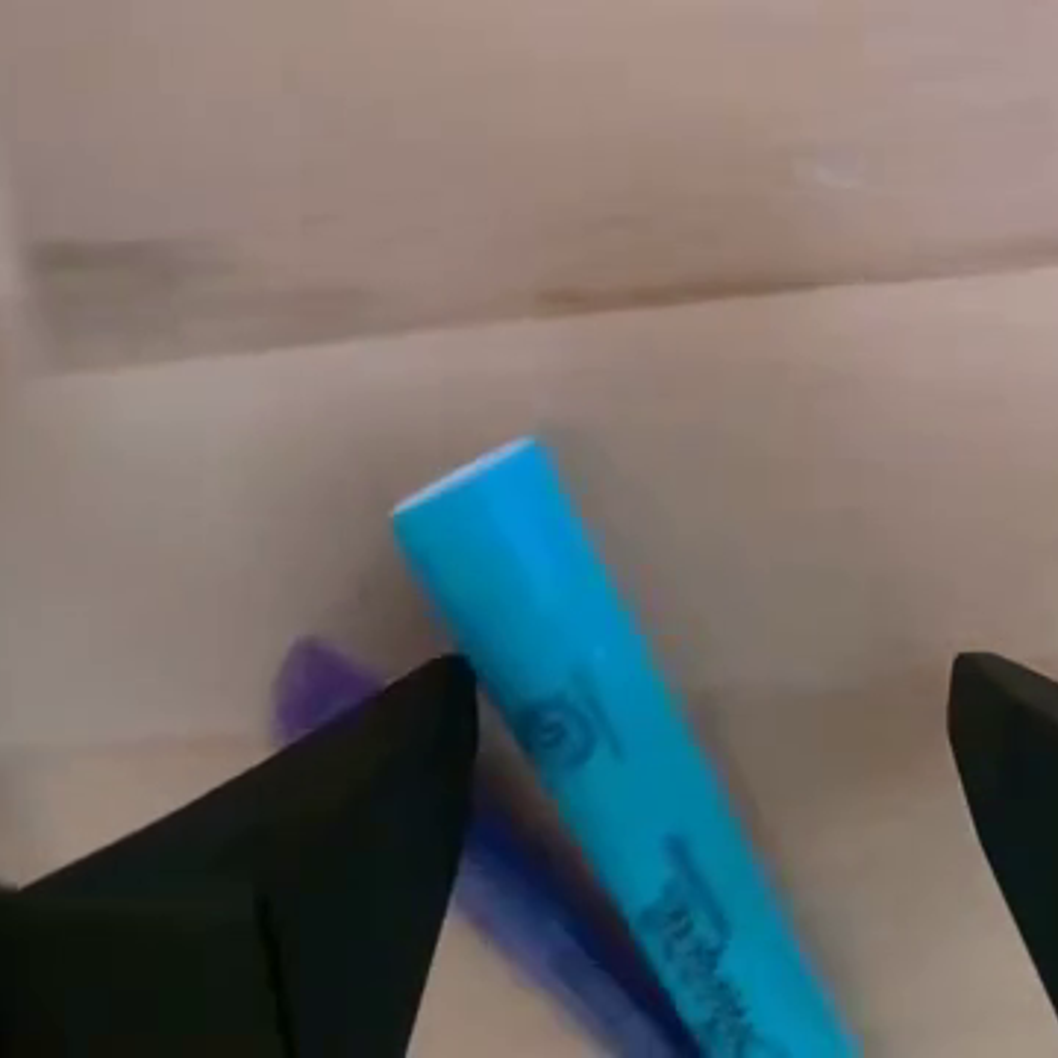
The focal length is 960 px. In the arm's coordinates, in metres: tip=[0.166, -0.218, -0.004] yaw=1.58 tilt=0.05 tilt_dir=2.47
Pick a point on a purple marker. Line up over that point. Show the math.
Purple marker: at (515, 900)
Going straight down, the gripper lands at: (712, 654)
Offset right in the picture ≈ -0.026 m
Offset up in the picture ≈ -0.033 m
Picture right, in the arm's axes = (cos(yaw), sin(yaw)) = (cos(1.58), sin(1.58)) = (-0.009, 1.000)
Picture up, in the arm's axes = (-sin(yaw), cos(yaw)) = (-1.000, -0.009)
Move = offset right × picture right + offset up × picture up = -0.026 × (-0.009, 1.000) + (-0.033) × (-1.000, -0.009) = (0.033, -0.026) m
Goal = tip + move = (0.166, -0.218) + (0.033, -0.026) = (0.199, -0.244) m
Length of the move = √(0.033² + (-0.026)²) = 0.042 m
Lined up to begin with (within 0.02 m)? 0.042 ≥ 0.02, so no
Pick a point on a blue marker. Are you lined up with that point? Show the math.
Blue marker: at (489, 527)
Going straight down, the gripper lands at: (712, 654)
Offset right in the picture ≈ -0.026 m
Offset up in the picture ≈ 0.023 m
Picture right, in the arm's axes = (cos(yaw), sin(yaw)) = (cos(1.58), sin(1.58)) = (-0.009, 1.000)
Picture up, in the arm's axes = (-sin(yaw), cos(yaw)) = (-1.000, -0.009)
Move = offset right × picture right + offset up × picture up = -0.026 × (-0.009, 1.000) + 0.023 × (-1.000, -0.009) = (-0.023, -0.026) m
Goal = tip + move = (0.166, -0.218) + (-0.023, -0.026) = (0.143, -0.244) m
Length of the move = √((-0.023)² + (-0.026)²) = 0.035 m
Lined up (within 0.02 m)? 0.035 ≥ 0.02, so no
